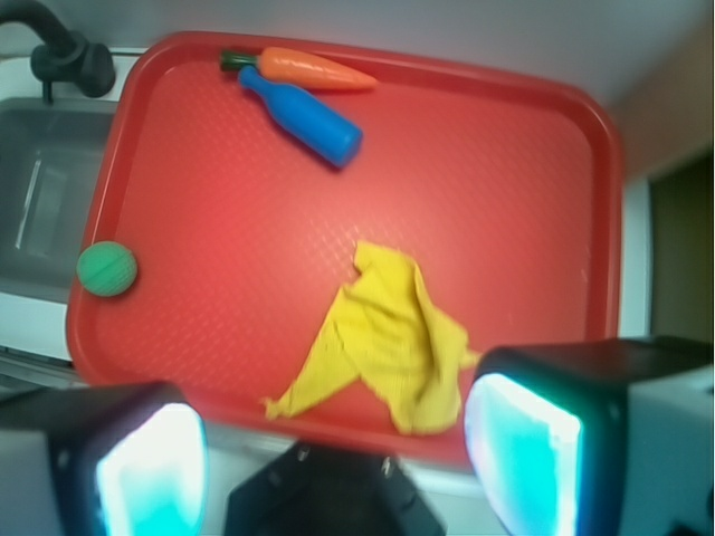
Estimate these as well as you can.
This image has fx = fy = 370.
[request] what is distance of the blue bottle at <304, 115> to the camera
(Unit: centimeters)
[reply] 26.9
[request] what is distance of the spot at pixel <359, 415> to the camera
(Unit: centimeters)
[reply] 26.4
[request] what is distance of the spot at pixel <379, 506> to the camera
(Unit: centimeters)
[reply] 23.9
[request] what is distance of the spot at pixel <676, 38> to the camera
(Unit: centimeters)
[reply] 21.3
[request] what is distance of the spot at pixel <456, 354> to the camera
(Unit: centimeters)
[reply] 23.4
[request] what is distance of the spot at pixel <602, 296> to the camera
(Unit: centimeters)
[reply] 26.6
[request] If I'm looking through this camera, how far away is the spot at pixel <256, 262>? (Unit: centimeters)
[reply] 28.1
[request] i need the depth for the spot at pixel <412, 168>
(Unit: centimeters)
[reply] 28.9
